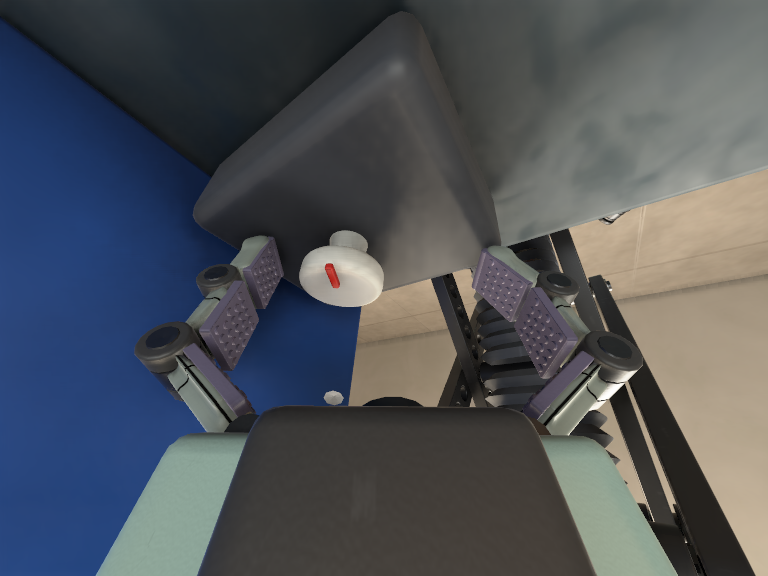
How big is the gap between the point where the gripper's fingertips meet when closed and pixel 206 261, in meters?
0.093

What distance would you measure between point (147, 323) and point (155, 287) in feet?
0.053

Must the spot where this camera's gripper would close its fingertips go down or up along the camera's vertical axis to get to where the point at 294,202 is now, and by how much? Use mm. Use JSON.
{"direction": "up", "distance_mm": 19}

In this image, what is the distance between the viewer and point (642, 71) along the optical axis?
0.103m

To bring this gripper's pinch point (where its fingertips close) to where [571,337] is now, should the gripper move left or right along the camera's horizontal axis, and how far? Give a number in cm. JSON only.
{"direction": "right", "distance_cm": 5.8}

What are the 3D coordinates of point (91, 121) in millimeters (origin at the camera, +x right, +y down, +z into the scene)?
(-124, -71, 117)

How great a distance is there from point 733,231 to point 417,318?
1491mm

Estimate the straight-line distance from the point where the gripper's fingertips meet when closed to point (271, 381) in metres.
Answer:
0.096

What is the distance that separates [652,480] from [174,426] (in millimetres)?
525

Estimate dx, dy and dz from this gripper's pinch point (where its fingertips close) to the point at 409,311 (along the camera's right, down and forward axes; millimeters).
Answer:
(172, 175, 1729)

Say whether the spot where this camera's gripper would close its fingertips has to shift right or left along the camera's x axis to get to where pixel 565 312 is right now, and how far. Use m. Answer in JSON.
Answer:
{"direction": "right", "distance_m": 0.061}

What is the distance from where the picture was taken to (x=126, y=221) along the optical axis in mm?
119

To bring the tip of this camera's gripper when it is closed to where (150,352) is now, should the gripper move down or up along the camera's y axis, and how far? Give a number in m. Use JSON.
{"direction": "down", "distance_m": 0.034}

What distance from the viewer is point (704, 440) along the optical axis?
114.5 centimetres

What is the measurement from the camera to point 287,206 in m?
0.114

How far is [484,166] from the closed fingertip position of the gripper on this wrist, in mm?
69

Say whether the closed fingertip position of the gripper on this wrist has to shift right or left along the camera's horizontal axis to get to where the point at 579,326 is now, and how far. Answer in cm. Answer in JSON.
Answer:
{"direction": "right", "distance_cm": 6.4}

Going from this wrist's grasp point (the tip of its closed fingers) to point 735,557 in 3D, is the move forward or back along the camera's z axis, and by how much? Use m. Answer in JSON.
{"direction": "forward", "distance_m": 0.030}

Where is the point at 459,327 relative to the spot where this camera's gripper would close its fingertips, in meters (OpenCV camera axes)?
(0.125, 0.081, 0.319)

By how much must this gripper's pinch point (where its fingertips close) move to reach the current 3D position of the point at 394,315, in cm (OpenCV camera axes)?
(7.3, 20.9, 179.9)
